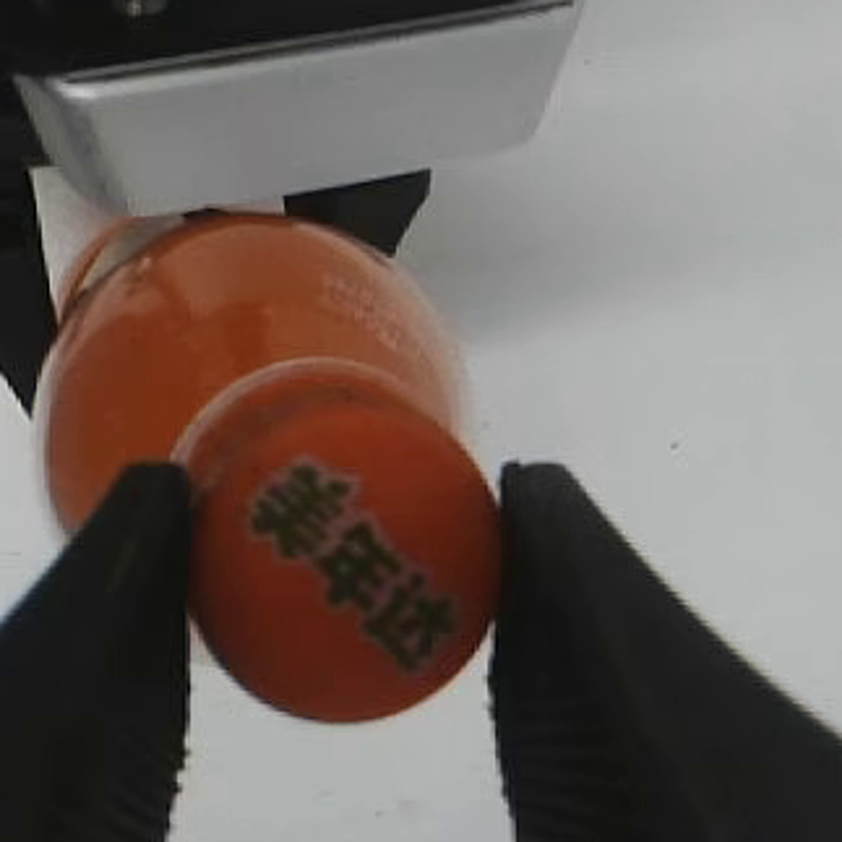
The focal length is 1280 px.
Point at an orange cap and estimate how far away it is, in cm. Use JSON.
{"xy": [345, 551], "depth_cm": 11.1}
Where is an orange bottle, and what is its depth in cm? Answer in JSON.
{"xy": [293, 329], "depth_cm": 16.1}
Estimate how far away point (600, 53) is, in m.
0.375
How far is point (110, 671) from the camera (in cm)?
8.5
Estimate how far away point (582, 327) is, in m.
0.385
